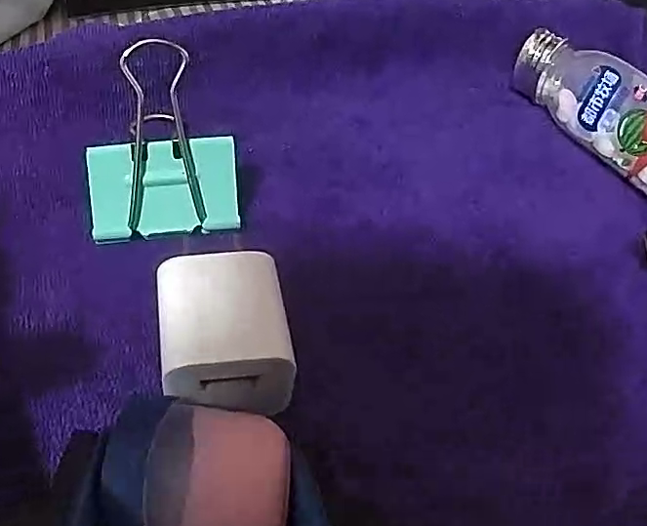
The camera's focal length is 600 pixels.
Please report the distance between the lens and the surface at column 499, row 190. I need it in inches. 7.9 in, roughly.
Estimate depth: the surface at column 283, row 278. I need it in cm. The depth is 16.0 cm.
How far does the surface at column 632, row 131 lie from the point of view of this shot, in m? I'd say 0.208 m.
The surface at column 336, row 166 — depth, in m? Somewhere near 0.195 m.
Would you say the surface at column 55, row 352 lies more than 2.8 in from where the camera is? Yes.
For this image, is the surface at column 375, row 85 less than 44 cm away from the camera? Yes.
